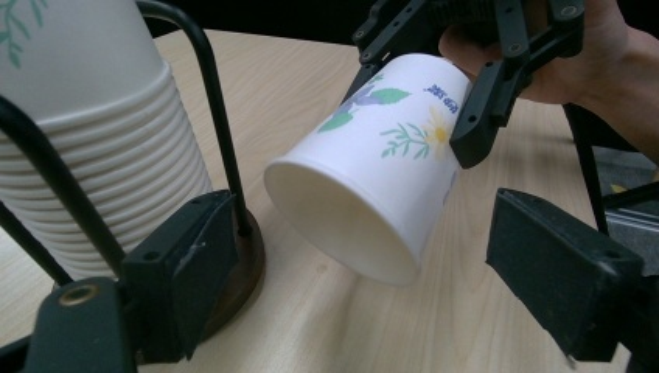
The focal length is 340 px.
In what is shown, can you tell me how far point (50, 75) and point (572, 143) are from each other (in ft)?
1.200

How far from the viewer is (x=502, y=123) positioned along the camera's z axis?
13.3 centimetres

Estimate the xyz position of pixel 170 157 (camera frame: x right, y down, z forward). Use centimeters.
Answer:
(-6.2, -1.1, 13.0)

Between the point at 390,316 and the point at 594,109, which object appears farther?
the point at 594,109

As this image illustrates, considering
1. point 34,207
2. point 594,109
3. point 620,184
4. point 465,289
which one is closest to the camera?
point 34,207

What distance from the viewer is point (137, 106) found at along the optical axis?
4.40 inches

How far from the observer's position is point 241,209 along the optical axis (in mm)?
184

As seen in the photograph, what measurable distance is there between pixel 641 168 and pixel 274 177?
145.7 centimetres

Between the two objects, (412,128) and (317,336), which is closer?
(412,128)

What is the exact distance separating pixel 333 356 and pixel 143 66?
0.464 ft

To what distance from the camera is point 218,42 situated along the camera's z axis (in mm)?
534

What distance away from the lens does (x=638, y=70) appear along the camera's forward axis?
0.187 meters

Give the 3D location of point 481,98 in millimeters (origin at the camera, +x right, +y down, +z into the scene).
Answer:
(58, -34, 129)

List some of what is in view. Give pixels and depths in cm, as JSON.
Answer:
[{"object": "tabletop", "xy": [467, 310], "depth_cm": 17.4}]

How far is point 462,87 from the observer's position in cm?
13.7

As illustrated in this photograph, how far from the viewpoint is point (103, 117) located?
104mm

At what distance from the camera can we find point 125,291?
0.212 feet

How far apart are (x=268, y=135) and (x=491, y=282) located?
0.214m
